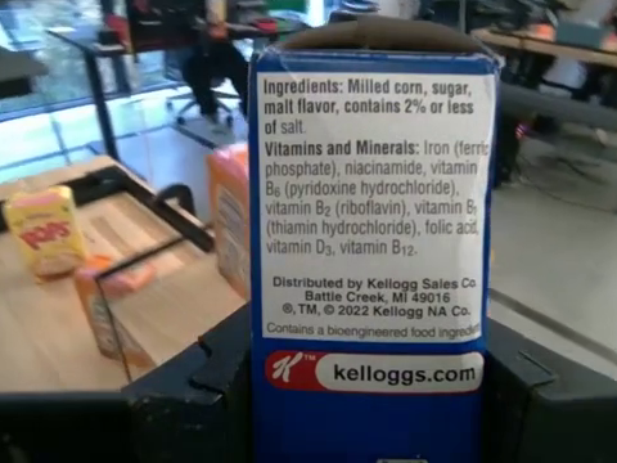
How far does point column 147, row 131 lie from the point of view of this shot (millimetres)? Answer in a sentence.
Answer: The camera is separated from point column 147, row 131 by 3257 mm.
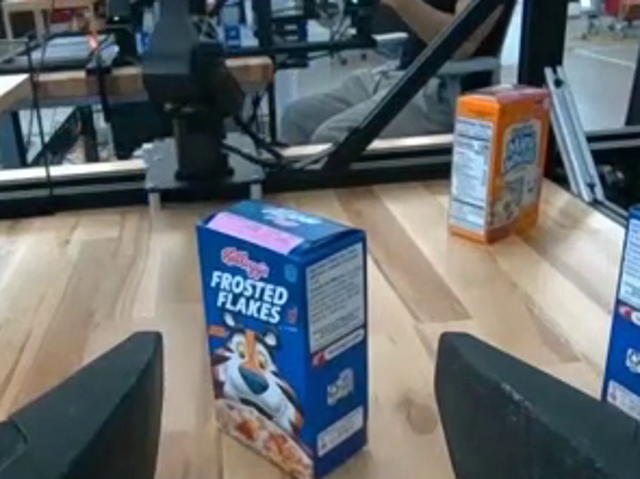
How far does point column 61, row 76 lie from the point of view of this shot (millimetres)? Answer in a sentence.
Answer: The camera is separated from point column 61, row 76 by 1729 mm.
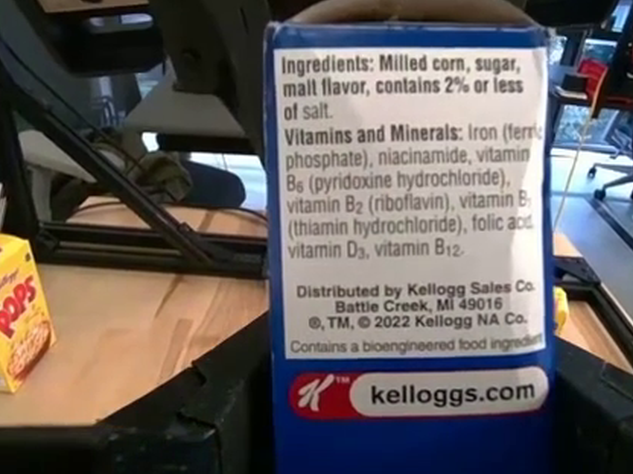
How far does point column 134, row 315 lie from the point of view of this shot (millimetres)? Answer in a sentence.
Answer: The camera is separated from point column 134, row 315 by 562 mm.
